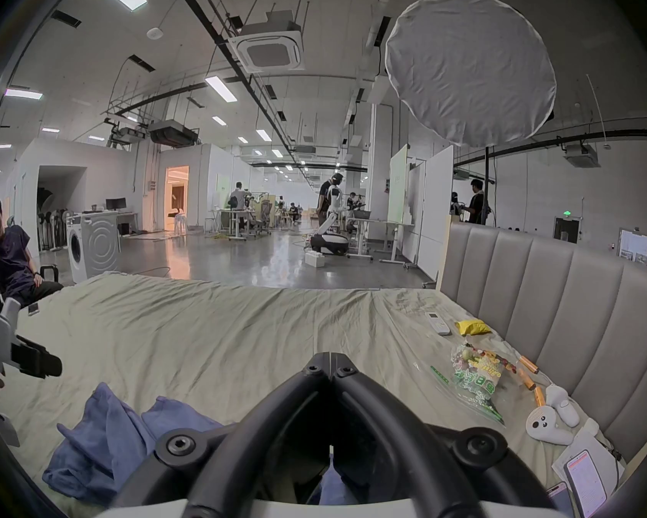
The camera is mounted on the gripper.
> In terms of depth, which comes first from the camera: the spot at 254,115 or the spot at 429,404?
the spot at 429,404
> I'd like the distance from the camera to the spot at 162,327. I need it in centimeters.
53 cm
> The spot at 147,251 is how far from the camera (centimeters)?
378 cm
> camera distance: the spot at 193,360 less than the spot at 396,268? Answer yes or no.
yes
